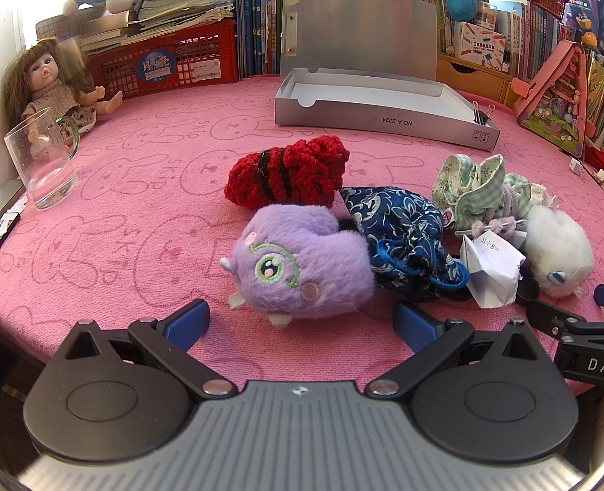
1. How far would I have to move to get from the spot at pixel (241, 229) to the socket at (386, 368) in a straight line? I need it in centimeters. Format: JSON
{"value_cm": null}
2. The pink cloth at (132, 226) and the spot at pixel (150, 124): which of them is farther from the lens? Format: JSON
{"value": "spot at pixel (150, 124)"}
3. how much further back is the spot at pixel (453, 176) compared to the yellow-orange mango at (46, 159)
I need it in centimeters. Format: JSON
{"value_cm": null}
4. Depth of the blue pouch from the viewer? I need it in centimeters. Format: JSON
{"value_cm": 14.9}
5. Report the depth value at the open grey box at (377, 110). I need it in centimeters. Format: JSON
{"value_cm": 29.5}
6. Distance, the spot at pixel (179, 352) to the spot at pixel (155, 164)? I need it in centimeters. Format: JSON
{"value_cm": 25.3}
